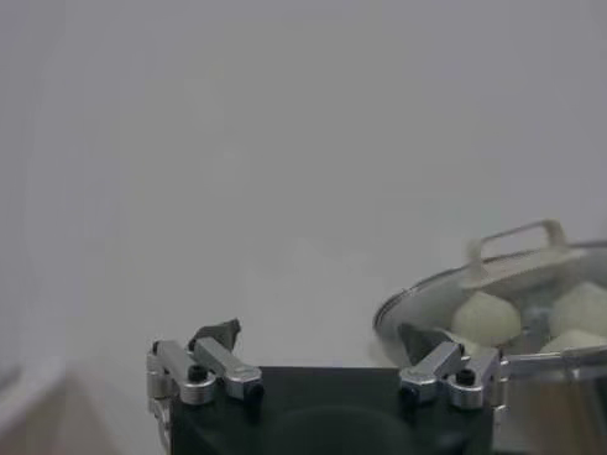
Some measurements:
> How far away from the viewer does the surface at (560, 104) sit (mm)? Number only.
686
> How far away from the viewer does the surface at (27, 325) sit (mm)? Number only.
667
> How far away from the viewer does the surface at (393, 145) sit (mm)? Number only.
686
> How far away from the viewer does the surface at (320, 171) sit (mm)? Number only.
682
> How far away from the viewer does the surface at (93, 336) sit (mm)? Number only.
675
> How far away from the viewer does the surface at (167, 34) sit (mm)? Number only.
657
